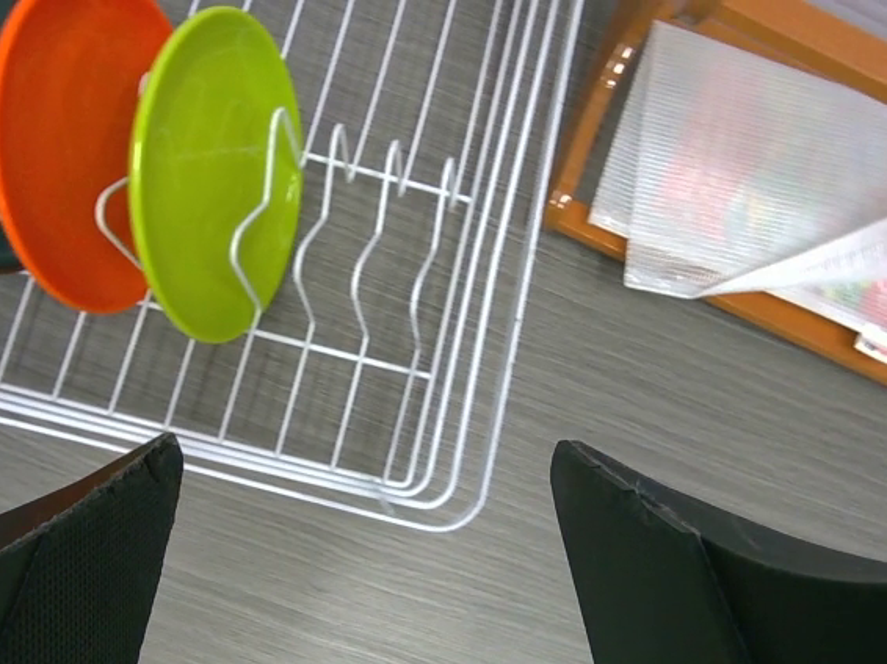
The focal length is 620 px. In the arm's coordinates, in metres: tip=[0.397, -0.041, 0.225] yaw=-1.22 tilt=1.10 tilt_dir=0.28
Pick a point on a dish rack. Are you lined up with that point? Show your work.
Dish rack: at (359, 400)
Where the gripper would land, going straight down: (329, 489)
Error right in the image ≈ 0.017 m
Error up in the image ≈ 0.051 m
Image right, in the arm's axes = (cos(yaw), sin(yaw)) = (cos(-1.22), sin(-1.22)) = (0.344, -0.939)
Image up, in the arm's axes = (-sin(yaw), cos(yaw)) = (0.939, 0.344)
Move = error right * image right + error up * image up = 0.017 * (0.344, -0.939) + 0.051 * (0.939, 0.344) = (0.054, 0.002) m
New position = tip + move = (0.397, -0.041) + (0.054, 0.002) = (0.451, -0.039) m
Distance to move = sqrt(0.054^2 + 0.002^2) = 0.054 m
Lined up (within 0.02 m)? 0.054 >= 0.02, so no
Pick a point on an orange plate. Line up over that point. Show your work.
Orange plate: at (69, 58)
Where the gripper would land, going straight down: (329, 489)
Error right in the image ≈ -0.116 m
Error up in the image ≈ 0.169 m
Image right, in the arm's axes = (cos(yaw), sin(yaw)) = (cos(-1.22), sin(-1.22)) = (0.344, -0.939)
Image up, in the arm's axes = (-sin(yaw), cos(yaw)) = (0.939, 0.344)
Move = error right * image right + error up * image up = -0.116 * (0.344, -0.939) + 0.169 * (0.939, 0.344) = (0.119, 0.167) m
New position = tip + move = (0.397, -0.041) + (0.119, 0.167) = (0.516, 0.126) m
Distance to move = sqrt(0.119^2 + 0.167^2) = 0.205 m
Lined up to begin with (within 0.02 m)? 0.205 >= 0.02, so no
